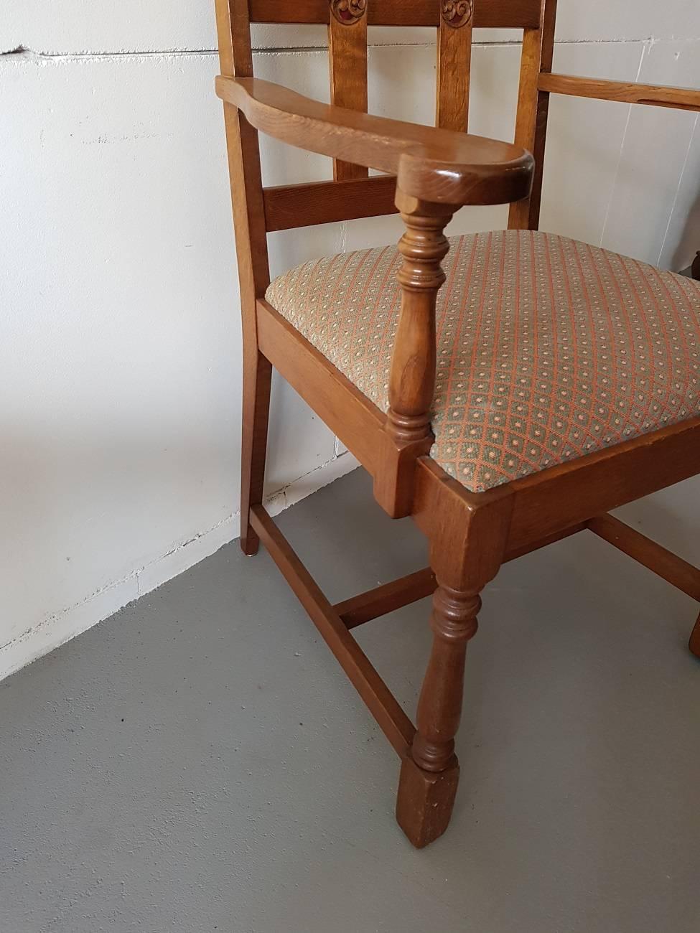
Input: Does the chair back leg at 254,437 sit beyond the 2 m mark from the camera? Yes or no?
Output: no
Input: Is the gap between the camera and the chair leg foot at 425,802 smaller than 0.63 m? Yes or no?
Output: no
Input: Looking at this photo, what's the depth of the curved arm rest at 388,146? [metres]
Output: approximately 0.85 m
Input: Please report the distance between the lens and the horizontal back rail at 329,202. [metres]
Output: approximately 1.32 m
Input: How much distance separates the camera from pixel 306,10? [metres]
Output: approximately 1.21 m
Input: Tell me the distance from the camera to pixel 140,326. [metres]
Output: approximately 1.38 m
Input: Could you check which is nearer to the camera, pixel 262,619 or pixel 352,749?
Output: pixel 352,749
Input: Judging from the image, how far is the curved arm rest at 388,146 from the horizontal back rail at 329,202? [metres]
Output: approximately 0.48 m
